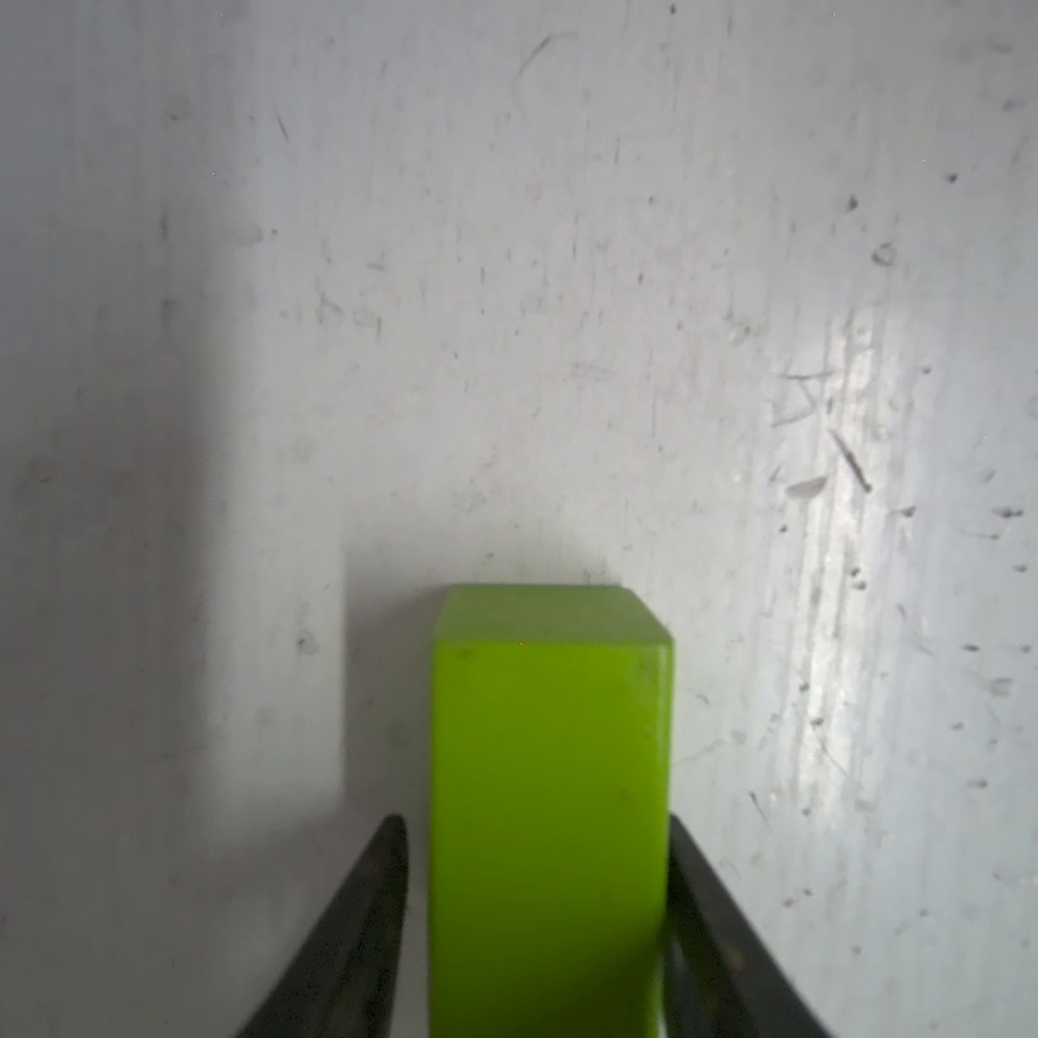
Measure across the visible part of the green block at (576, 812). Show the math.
Actual span ~ 2.9 cm
Edges: (432, 810), (668, 814)
Span in the image = sqrt((668 - 432)**2 + (814 - 810)**2) = 236 px
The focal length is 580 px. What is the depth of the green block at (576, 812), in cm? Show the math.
Depth = focal length * actual span / span in the image = 580 * 2.9 / 236 = 7.1 cm
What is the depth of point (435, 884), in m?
0.07
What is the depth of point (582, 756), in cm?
7.1
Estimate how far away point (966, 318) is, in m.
0.10
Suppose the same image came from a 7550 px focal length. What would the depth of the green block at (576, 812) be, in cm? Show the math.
Depth = focal length * actual span / span in the image = 7550 * 2.9 / 236 = 92.8 cm
